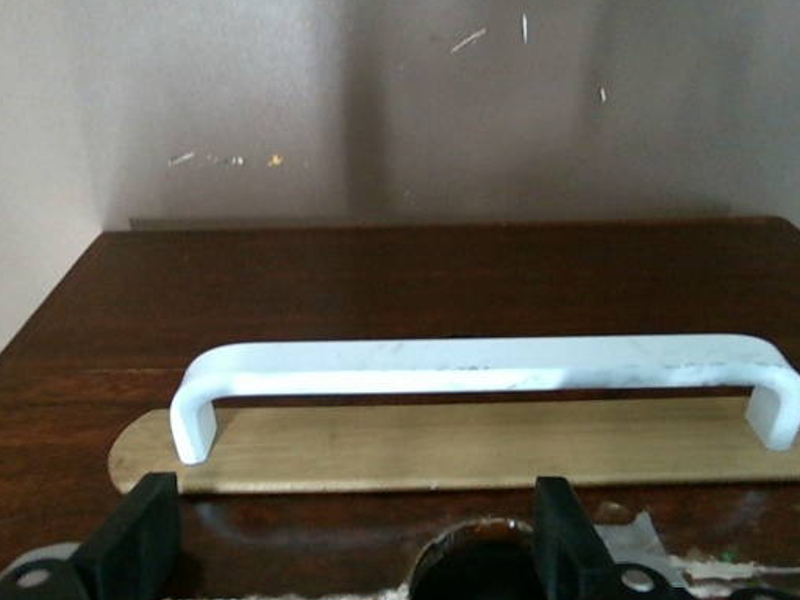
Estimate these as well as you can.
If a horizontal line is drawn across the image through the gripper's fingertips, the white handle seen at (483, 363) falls above it.
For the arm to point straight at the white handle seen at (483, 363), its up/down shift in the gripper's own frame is 37 millimetres up.
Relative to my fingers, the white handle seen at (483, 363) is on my right.
